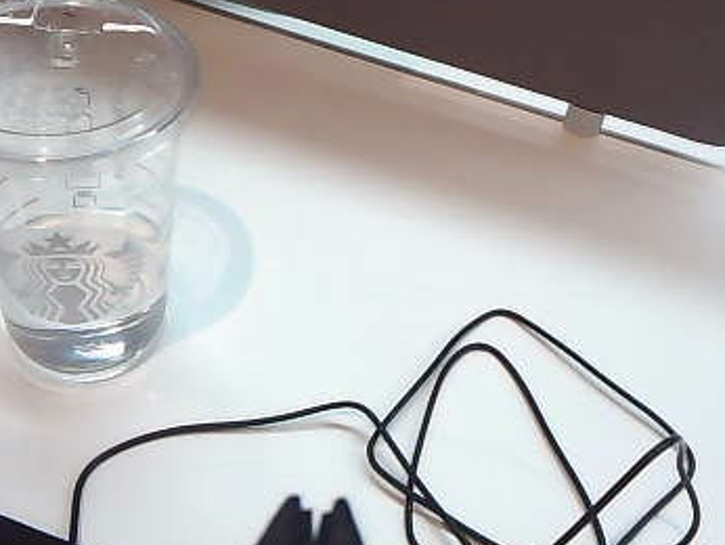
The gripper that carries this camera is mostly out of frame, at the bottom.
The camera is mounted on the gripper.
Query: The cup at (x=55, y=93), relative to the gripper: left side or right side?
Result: It's left for the cup at (x=55, y=93).
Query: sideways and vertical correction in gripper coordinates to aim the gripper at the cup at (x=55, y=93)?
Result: Shift 117 millimeters left and 67 millimeters down.
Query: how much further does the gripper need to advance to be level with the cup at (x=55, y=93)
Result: About 228 millimeters.
